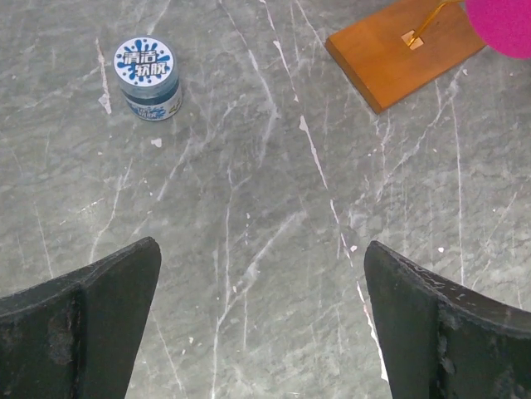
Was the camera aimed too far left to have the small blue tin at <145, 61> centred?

no

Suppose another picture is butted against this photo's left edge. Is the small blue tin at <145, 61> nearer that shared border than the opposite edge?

yes

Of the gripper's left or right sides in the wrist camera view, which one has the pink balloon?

right

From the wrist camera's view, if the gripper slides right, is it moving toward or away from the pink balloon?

toward

